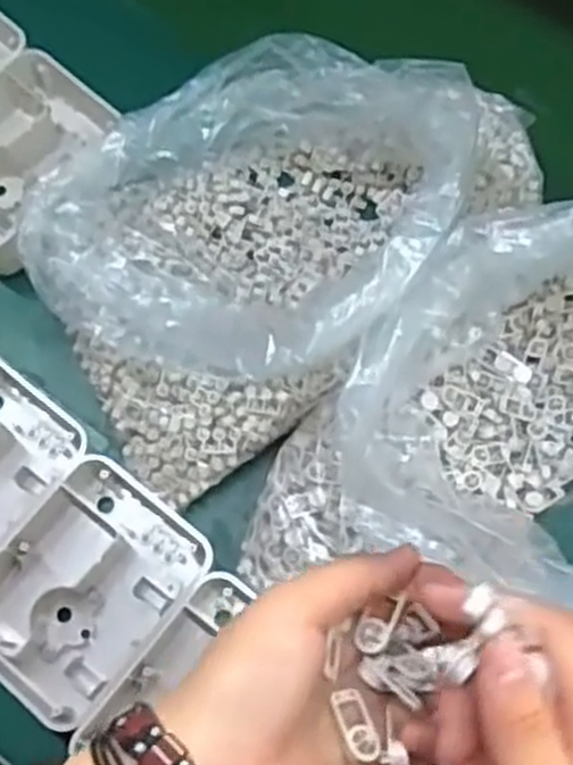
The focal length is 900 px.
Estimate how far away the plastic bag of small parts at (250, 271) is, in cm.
52.0
